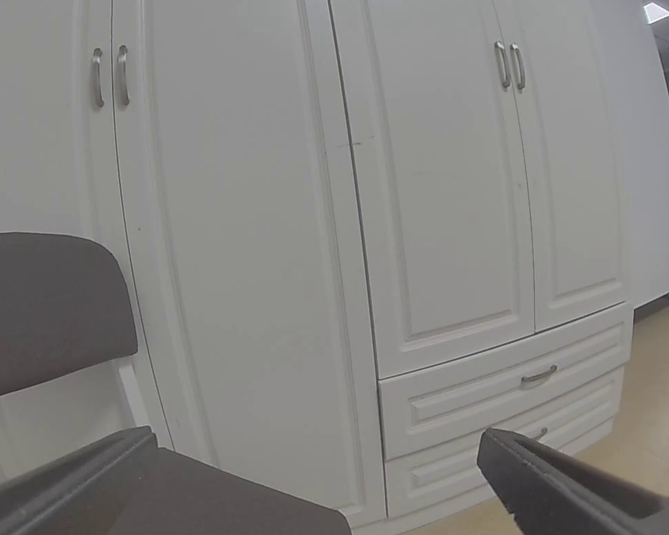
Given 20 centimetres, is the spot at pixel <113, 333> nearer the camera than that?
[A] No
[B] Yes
A
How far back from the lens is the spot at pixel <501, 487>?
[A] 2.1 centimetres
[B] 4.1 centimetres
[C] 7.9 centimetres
C
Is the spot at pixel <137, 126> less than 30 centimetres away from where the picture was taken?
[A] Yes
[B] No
B
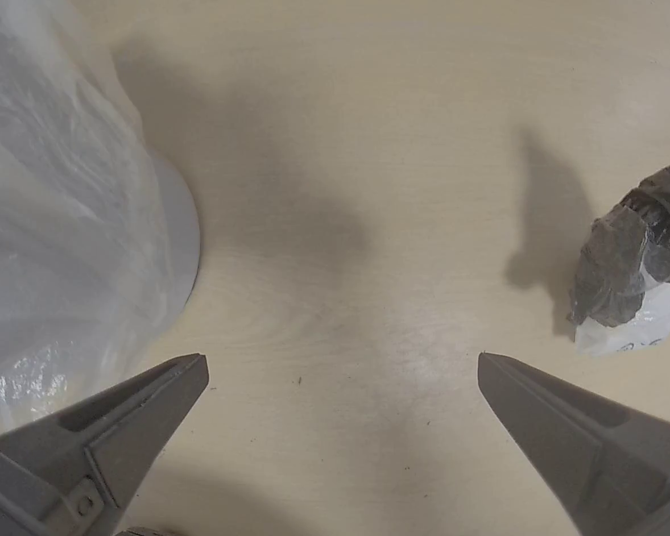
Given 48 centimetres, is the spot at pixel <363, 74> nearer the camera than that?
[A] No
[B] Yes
B
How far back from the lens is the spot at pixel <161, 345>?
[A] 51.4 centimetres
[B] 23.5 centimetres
B
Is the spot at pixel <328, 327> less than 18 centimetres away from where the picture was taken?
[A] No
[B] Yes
A
